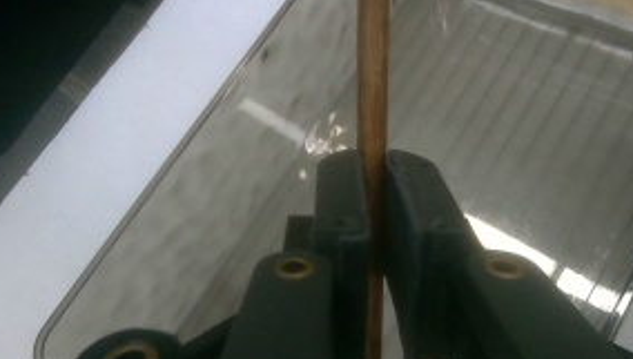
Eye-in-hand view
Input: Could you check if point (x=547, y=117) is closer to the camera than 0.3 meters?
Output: yes
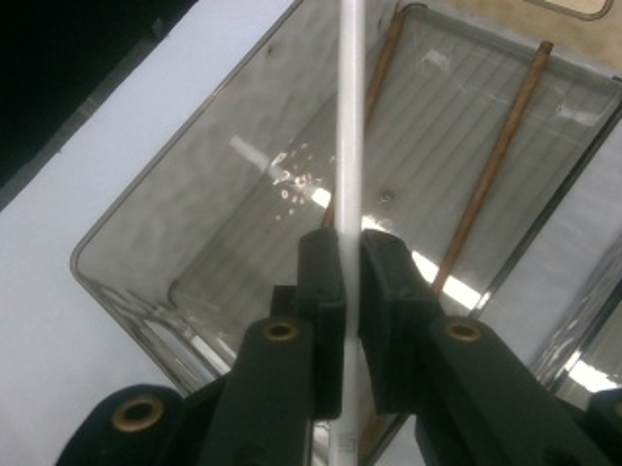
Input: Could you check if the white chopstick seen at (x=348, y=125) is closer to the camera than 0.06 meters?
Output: no
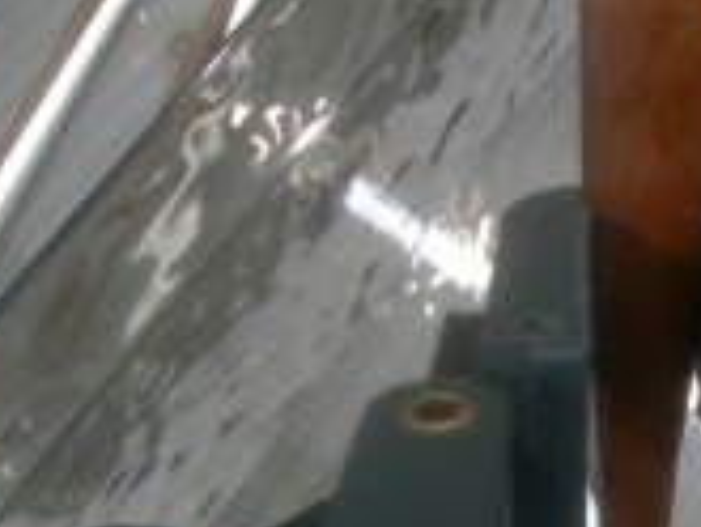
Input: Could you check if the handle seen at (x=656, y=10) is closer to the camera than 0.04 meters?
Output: no
